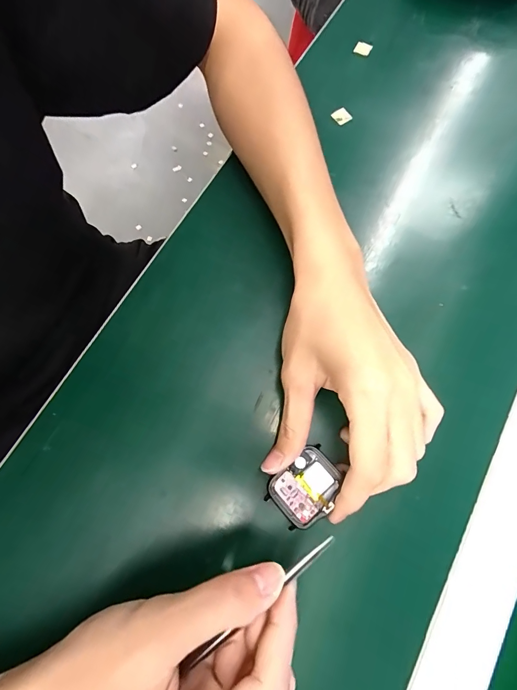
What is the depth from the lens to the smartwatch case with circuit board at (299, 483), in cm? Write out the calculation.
Edges: (281, 512), (335, 466)
True size across the line of sight ≈ 4.5 cm
Size in pixels = √((335 − 281)² + (512 − 466)²) = 71 px
Focal length ≈ 340 px
Depth = focal length × true size ÷ size in pixels = 340 × 4.5 ÷ 71 = 21.5 cm
